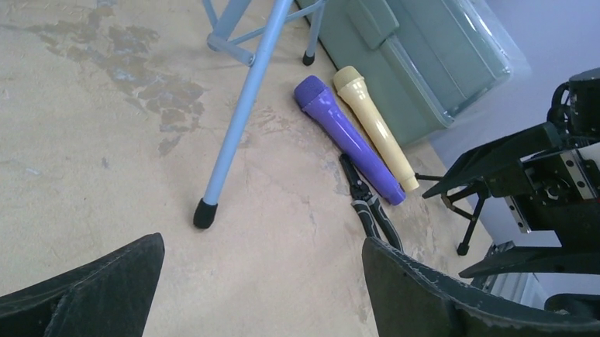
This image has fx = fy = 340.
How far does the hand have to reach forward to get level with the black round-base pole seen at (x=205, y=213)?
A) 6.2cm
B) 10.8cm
B
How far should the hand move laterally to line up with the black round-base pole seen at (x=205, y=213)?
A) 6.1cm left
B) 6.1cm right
A
